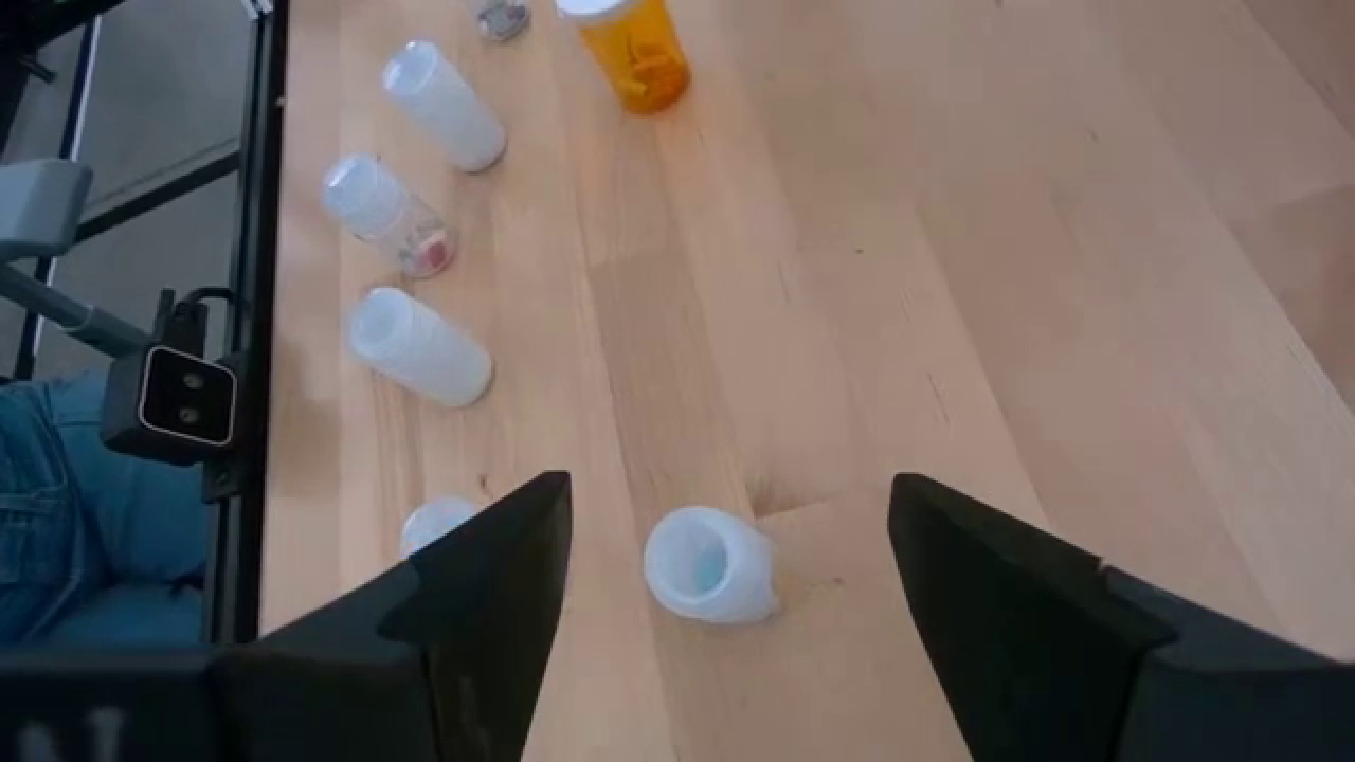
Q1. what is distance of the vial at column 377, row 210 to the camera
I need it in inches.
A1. 12.0 in.

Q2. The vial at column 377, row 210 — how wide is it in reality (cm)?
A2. 2.9 cm.

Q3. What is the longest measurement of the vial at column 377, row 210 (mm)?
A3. 67 mm.

